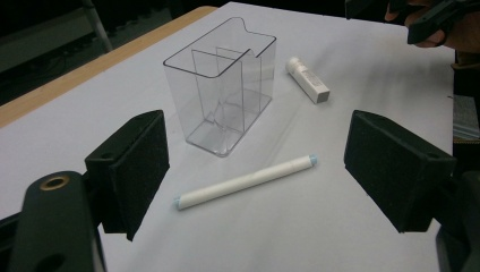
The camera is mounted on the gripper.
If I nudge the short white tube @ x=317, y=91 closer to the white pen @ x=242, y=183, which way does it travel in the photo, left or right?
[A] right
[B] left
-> [B]
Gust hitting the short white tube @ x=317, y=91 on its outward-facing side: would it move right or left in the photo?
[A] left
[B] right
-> [A]
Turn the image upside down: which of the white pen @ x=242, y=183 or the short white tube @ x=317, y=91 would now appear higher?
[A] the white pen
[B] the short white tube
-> [A]
